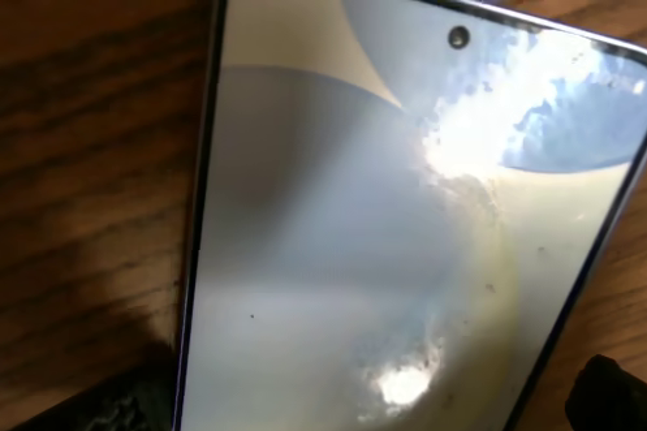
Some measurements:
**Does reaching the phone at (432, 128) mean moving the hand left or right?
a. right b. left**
a

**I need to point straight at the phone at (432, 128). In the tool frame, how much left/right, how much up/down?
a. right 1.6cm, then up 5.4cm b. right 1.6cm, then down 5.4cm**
a

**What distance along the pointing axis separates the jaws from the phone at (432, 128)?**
1.7cm

